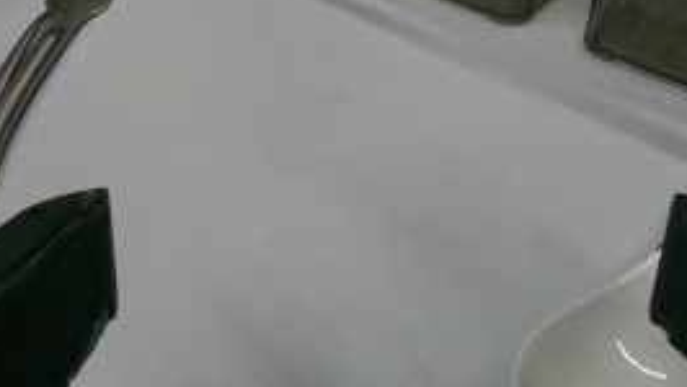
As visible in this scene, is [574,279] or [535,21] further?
[535,21]

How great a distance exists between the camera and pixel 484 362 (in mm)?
148

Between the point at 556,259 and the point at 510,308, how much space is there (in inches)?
0.84

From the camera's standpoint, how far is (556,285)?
15.9 cm

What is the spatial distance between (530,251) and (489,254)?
1.2 centimetres

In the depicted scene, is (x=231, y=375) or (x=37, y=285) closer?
(x=37, y=285)

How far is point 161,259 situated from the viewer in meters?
0.183

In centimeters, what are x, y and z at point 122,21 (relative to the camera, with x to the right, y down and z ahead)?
(-11.5, -8.9, 28.3)

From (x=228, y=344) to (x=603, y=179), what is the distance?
12.5cm

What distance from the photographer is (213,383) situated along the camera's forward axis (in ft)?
0.507

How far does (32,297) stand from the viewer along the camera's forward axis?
65mm

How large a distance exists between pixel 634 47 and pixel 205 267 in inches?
6.63

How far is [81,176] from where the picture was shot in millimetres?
214

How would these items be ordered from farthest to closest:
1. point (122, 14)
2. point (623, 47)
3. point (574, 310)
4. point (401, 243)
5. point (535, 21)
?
point (122, 14), point (535, 21), point (623, 47), point (401, 243), point (574, 310)

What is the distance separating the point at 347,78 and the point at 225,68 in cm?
5.7

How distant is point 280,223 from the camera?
186 millimetres

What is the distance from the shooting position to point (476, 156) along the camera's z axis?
192 mm

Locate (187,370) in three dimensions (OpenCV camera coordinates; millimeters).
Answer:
(-44, 49, 158)

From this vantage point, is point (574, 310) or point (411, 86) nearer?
point (574, 310)

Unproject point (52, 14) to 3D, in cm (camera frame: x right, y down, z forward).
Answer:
(-15.7, -9.7, 29.2)

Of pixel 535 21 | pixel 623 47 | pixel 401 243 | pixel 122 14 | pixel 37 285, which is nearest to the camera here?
pixel 37 285

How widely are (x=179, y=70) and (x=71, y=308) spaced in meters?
0.192

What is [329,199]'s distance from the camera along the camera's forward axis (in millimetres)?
190
